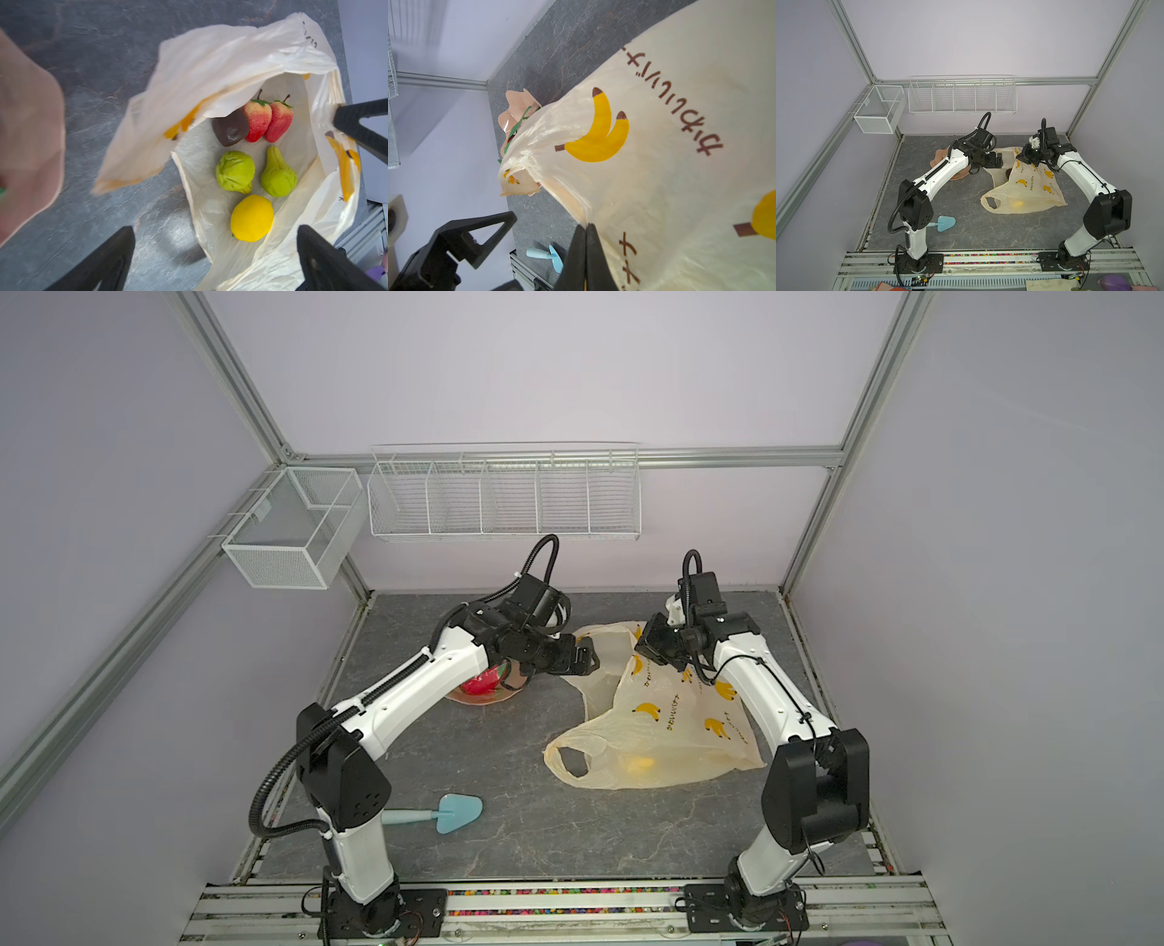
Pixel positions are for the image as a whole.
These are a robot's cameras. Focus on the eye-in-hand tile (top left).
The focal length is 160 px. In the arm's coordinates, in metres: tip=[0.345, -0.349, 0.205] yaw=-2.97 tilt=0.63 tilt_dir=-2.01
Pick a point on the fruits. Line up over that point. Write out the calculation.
Fruits: at (236, 171)
Going straight down, the gripper lands at: (164, 181)
Gap right in the picture: about 0.100 m
Gap up in the picture: about 0.017 m
Picture right, in the arm's axes = (cos(yaw), sin(yaw)) = (cos(-2.97), sin(-2.97)) = (-0.985, -0.171)
Picture up, in the arm's axes = (-sin(yaw), cos(yaw)) = (0.171, -0.985)
Move = gap right * picture right + gap up * picture up = 0.100 * (-0.985, -0.171) + 0.017 * (0.171, -0.985) = (-0.096, -0.034) m
Target = tip + move = (0.345, -0.349) + (-0.096, -0.034) = (0.249, -0.383) m
Length of the move = sqrt((-0.096)^2 + (-0.034)^2) = 0.102 m
Lined up already (within 0.02 m)? 0.102 >= 0.02, so no
